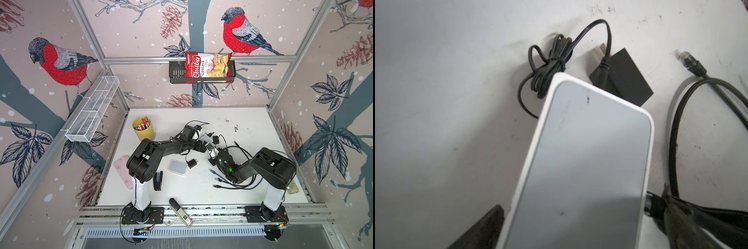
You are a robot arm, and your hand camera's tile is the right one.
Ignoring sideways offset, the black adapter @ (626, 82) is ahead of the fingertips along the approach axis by 8 centimeters.
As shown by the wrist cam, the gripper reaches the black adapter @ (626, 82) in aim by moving up.
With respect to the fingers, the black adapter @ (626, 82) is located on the right.
